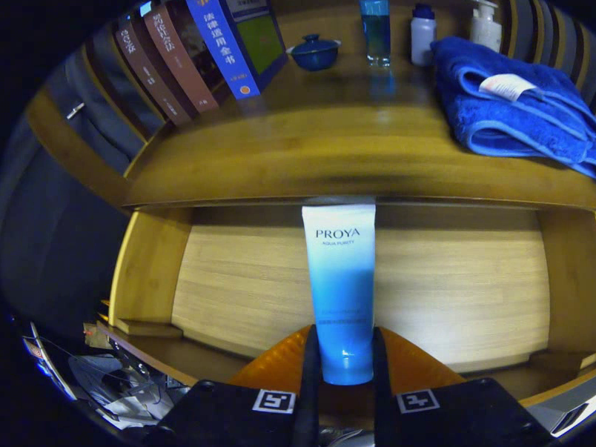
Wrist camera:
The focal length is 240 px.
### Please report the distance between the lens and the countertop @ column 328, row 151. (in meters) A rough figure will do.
0.19 m.

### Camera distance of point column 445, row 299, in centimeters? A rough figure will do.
About 20 cm.

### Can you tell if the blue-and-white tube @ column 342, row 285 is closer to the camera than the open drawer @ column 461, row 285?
Yes

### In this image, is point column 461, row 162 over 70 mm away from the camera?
Yes

